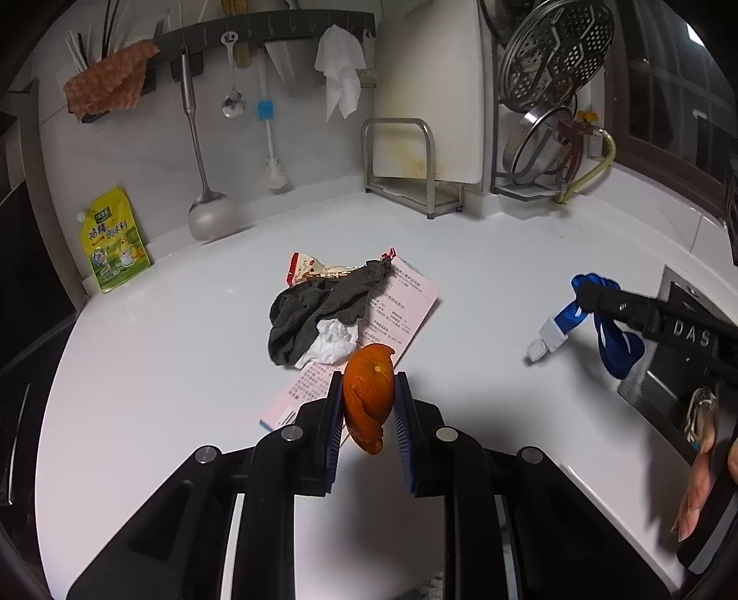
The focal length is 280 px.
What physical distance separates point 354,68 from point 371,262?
403mm

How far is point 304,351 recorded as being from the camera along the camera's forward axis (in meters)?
0.205

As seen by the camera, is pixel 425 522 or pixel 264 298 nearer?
pixel 425 522

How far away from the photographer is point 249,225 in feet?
1.637

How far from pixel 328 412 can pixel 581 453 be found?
0.595ft

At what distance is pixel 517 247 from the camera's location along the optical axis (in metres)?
0.364

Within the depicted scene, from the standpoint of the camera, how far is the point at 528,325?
0.242 metres

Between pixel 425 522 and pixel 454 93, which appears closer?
pixel 425 522

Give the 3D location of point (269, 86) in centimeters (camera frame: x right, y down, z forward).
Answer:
(-18.4, -40.9, 37.7)

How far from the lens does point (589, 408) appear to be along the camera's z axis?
0.533ft

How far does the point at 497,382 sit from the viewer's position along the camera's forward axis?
197 millimetres

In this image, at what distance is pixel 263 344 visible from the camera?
247 mm

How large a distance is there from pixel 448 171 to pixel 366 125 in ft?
0.753

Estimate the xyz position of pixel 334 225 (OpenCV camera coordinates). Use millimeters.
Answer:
(-59, -140, 457)

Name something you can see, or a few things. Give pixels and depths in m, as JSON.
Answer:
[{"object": "orange peel", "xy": [369, 400], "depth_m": 0.106}, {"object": "pink leaflet", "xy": [391, 313], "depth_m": 0.240}, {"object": "white counter", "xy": [185, 369], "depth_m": 0.225}]

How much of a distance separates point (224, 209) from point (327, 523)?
0.467 meters

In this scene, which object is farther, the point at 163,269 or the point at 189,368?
the point at 163,269

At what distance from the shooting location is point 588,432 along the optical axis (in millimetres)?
148
